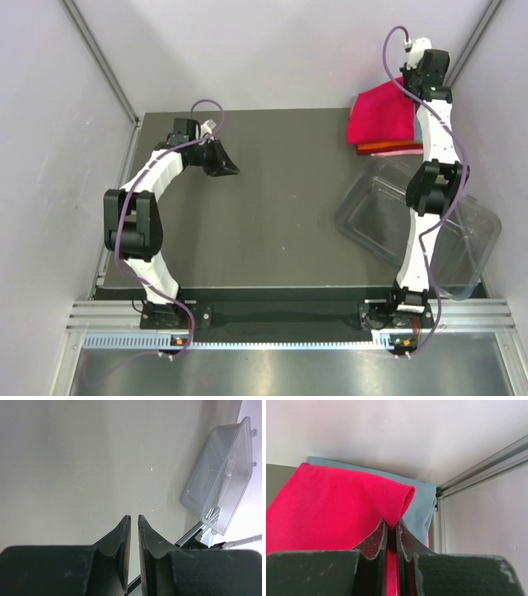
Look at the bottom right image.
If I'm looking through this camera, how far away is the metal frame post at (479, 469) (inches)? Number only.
12.3
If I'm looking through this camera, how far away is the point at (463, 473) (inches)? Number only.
13.8
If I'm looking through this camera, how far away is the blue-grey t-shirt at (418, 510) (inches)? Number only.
11.1
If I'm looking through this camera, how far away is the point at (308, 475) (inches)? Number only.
7.8
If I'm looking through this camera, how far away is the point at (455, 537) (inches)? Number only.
15.8
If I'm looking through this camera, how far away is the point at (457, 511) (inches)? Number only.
15.8
